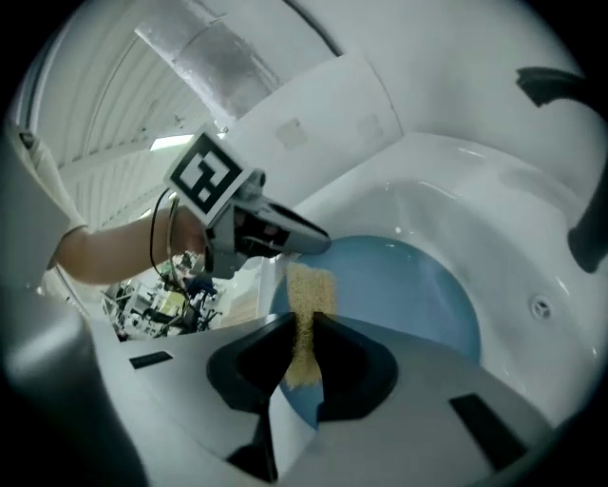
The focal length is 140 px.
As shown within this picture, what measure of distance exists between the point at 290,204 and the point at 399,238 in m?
0.271

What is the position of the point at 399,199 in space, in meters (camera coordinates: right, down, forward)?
(0.156, -0.072, 0.208)

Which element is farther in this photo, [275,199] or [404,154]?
[275,199]

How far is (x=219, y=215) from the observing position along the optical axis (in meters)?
0.113

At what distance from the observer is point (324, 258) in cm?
18.1

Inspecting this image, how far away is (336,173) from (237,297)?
2337 mm

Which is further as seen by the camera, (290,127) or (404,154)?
(290,127)

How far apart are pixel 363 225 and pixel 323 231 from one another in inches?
3.51

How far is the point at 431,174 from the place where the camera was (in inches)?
5.95

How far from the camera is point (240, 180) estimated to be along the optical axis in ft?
0.347

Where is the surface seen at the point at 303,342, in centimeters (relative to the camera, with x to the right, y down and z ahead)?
(-0.1, 7.8, 9.8)

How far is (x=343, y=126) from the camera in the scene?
0.876 feet

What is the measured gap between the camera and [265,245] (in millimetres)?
170

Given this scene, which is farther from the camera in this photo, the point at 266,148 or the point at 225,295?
the point at 225,295

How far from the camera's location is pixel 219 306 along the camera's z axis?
2285mm

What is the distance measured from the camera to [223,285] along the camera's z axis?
2.594m

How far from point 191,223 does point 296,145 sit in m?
0.273

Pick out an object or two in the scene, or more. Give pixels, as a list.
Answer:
- sponge (309,290)
